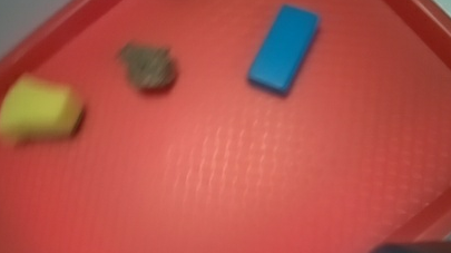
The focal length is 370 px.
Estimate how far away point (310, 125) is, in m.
0.258
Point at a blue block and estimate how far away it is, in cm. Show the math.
Pixel: (285, 48)
Opposite edges: (265, 87), (303, 9)
Apparent size = √((303 - 265)² + (87 - 9)²) = 87 px
Real size ≈ 6.4 cm
Depth = focal length · real size / apparent size = 370 · 6.4 / 87 = 27.2 cm
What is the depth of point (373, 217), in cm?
24.2
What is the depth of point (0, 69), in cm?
28.6
